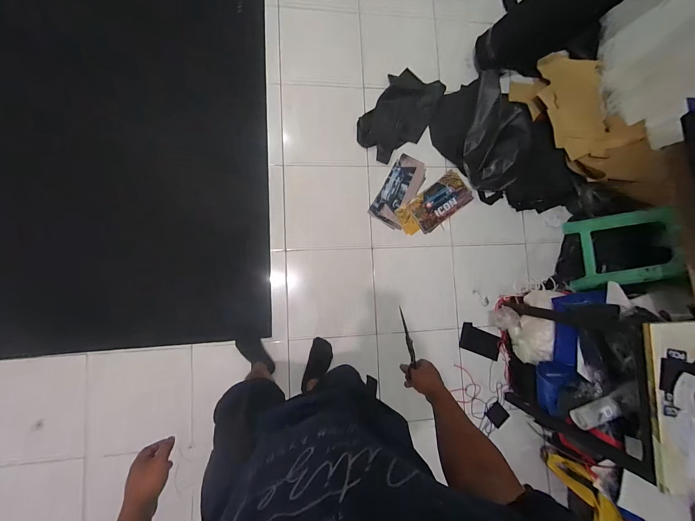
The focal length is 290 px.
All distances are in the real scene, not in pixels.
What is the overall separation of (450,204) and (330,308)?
0.770 meters

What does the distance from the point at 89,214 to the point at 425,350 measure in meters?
1.987

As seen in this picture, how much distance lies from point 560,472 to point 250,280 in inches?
64.06

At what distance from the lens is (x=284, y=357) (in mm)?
1270

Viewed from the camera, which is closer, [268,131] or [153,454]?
[153,454]

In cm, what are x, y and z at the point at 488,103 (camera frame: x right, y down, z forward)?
(64.0, -71.3, 132.2)

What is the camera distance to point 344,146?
139.9 centimetres

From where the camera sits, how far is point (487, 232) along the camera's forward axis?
58.10 inches

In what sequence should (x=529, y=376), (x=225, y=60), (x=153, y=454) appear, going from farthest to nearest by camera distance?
(x=225, y=60)
(x=529, y=376)
(x=153, y=454)

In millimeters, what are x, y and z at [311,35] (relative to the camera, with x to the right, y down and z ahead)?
(-176, -1103, 1430)

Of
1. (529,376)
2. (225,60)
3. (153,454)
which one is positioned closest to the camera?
(153,454)

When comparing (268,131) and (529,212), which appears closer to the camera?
(268,131)

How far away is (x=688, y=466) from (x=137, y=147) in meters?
2.837

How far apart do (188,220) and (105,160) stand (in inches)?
23.25

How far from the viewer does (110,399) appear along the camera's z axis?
3.848 feet

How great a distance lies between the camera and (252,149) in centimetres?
135.5

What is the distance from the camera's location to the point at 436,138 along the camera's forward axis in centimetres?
145.8

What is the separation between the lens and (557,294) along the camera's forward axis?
1.319 m

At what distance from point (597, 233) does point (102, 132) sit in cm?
271.1

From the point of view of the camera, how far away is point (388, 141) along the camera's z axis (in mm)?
1412

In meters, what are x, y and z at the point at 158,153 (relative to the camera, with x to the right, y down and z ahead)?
(-1.199, -0.682, 1.852)

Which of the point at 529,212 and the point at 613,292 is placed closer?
the point at 613,292

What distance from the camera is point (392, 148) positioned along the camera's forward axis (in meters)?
1.417
